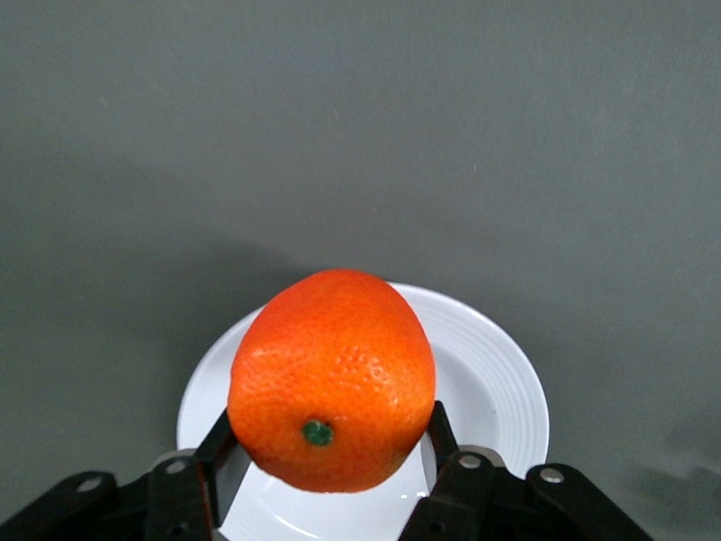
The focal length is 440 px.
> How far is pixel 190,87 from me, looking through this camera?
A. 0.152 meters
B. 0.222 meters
B
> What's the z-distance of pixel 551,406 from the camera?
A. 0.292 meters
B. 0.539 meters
A
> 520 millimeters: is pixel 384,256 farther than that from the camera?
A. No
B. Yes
A
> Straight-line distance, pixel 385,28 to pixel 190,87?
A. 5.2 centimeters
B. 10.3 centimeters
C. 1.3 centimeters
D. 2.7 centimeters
B
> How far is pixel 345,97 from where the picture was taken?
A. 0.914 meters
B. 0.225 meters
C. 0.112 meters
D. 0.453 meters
B
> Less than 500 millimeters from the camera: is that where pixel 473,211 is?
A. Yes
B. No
A
